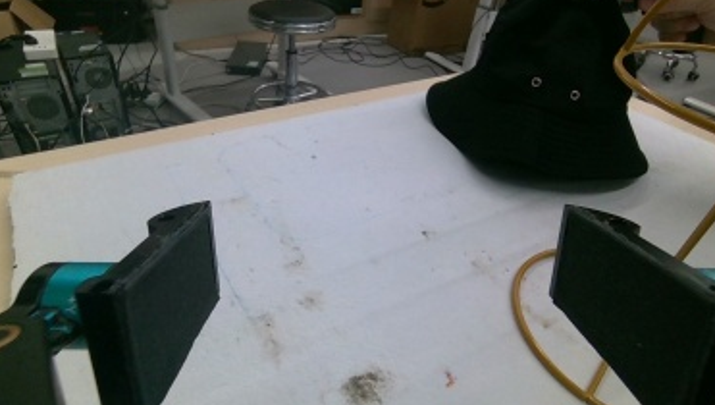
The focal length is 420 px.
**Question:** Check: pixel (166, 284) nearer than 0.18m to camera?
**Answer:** Yes.

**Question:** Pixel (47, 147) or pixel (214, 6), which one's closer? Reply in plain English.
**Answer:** Depth-wise, of pixel (214, 6) and pixel (47, 147), the nearer is pixel (47, 147).

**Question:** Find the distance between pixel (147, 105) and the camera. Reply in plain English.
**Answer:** The estimated depth of pixel (147, 105) from the camera is 1.87m.

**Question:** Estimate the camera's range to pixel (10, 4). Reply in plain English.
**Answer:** In camera coordinates, pixel (10, 4) has a depth of 1.98m.

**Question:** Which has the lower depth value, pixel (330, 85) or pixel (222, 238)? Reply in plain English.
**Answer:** Of pixel (330, 85) and pixel (222, 238), the camera is closer to pixel (222, 238).

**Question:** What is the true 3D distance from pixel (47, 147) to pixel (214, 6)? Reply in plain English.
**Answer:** The distance from pixel (47, 147) to pixel (214, 6) is 1.01m.

